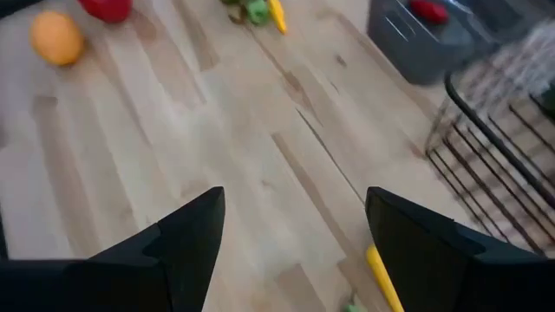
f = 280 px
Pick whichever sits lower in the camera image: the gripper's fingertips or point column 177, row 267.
Point column 177, row 267.
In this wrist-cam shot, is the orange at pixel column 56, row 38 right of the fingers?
No.
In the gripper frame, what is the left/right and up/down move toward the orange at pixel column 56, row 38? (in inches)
11.7 inches left; 2.7 inches up.
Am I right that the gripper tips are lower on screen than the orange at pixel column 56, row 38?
Yes.
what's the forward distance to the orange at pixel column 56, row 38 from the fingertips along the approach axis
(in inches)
11.7 inches.
